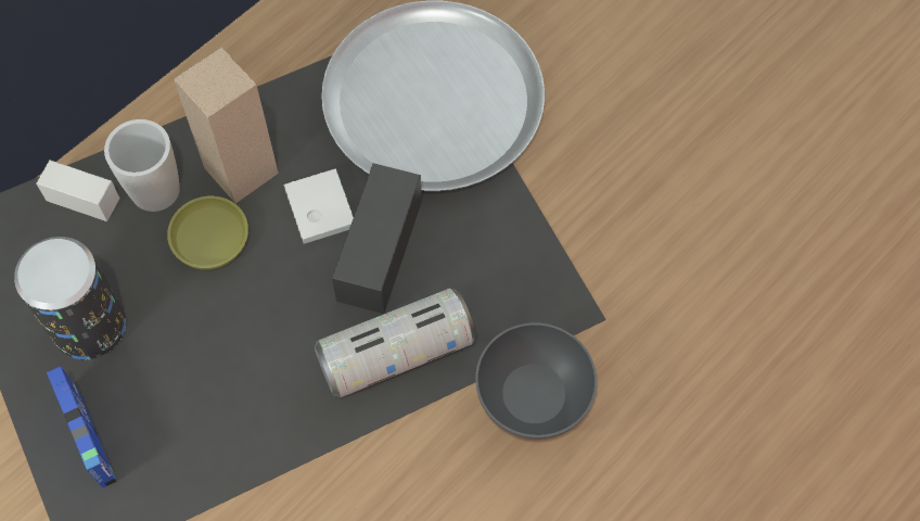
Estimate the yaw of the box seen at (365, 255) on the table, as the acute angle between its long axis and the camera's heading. 15 degrees
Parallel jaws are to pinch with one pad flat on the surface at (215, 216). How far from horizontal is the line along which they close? 90 degrees
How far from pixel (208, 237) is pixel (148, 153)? 10cm
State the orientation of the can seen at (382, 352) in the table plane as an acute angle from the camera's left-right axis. 24 degrees
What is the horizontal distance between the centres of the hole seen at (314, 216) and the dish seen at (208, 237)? 10cm
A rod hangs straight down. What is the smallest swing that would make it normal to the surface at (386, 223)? 0 degrees
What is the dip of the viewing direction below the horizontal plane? 65 degrees
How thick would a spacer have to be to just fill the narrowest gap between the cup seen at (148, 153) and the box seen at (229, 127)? 2cm
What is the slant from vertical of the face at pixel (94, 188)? 90 degrees
